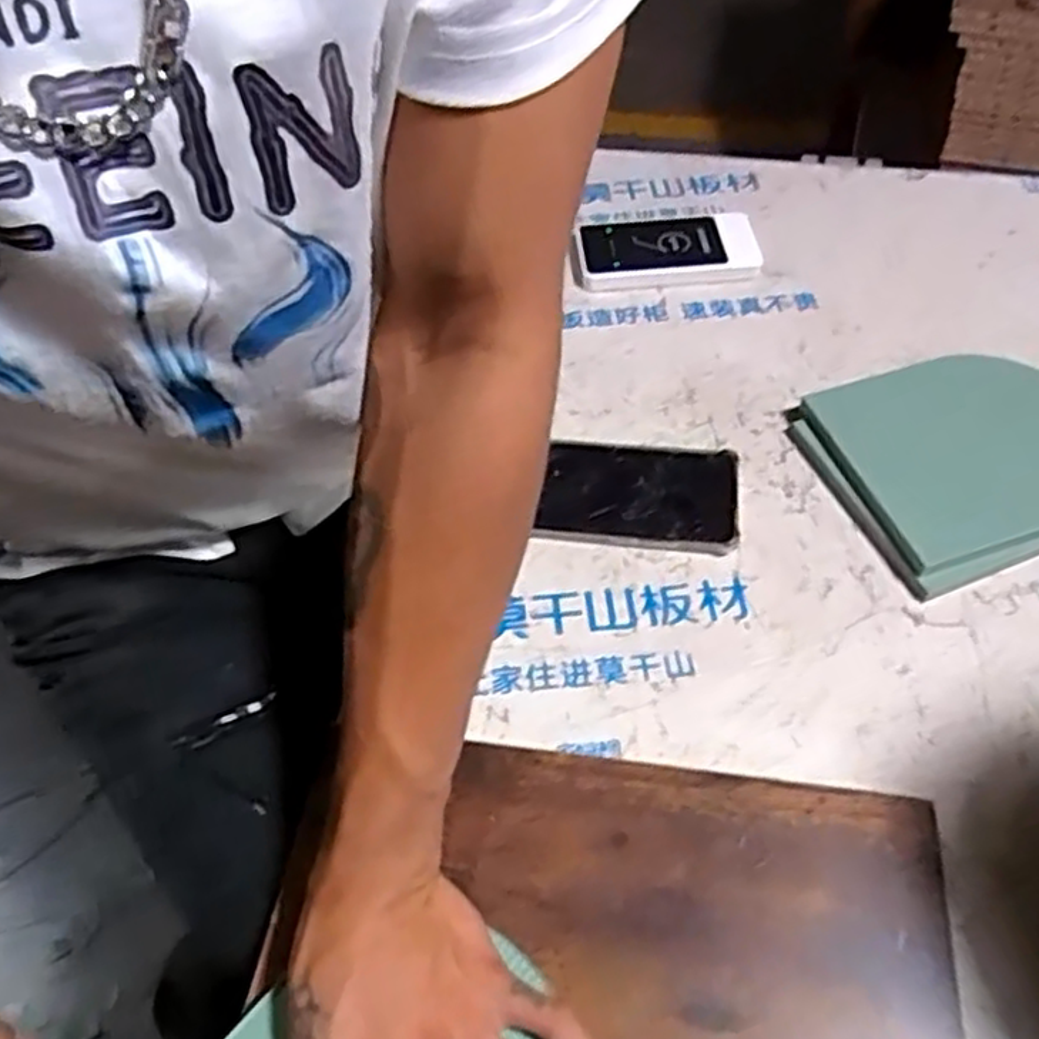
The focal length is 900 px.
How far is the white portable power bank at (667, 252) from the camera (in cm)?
72.8
